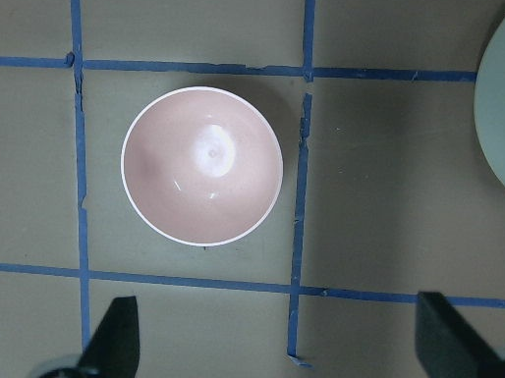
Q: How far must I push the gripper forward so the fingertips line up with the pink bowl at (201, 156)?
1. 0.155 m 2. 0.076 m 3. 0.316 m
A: 3. 0.316 m
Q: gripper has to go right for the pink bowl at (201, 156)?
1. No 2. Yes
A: 1. No
